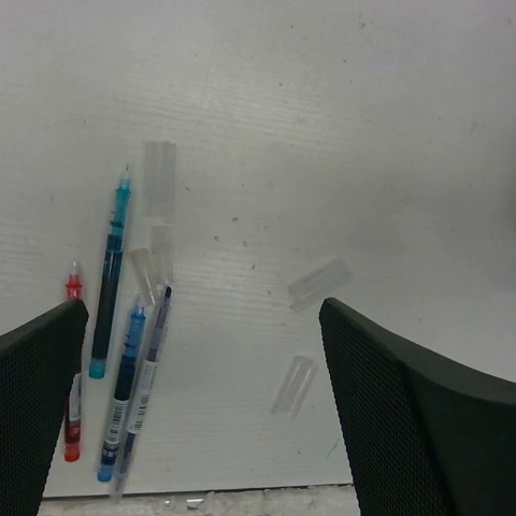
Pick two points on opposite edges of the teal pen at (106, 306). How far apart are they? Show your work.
Actual size ≈ 11.9 cm
Edge pixels: (97, 379), (124, 175)
Size in the image = √((124 − 97)² + (379 − 175)²) = 206 px
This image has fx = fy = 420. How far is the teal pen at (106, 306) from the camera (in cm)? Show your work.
Depth = focal length × actual size / size in the image = 420 × 11.9 / 206 = 24.3 cm
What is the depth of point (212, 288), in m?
0.255
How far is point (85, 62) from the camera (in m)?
0.213
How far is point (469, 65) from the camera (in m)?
0.262
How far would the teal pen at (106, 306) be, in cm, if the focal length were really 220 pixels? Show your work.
Depth = focal length × actual size / size in the image = 220 × 11.9 / 206 = 12.7 cm
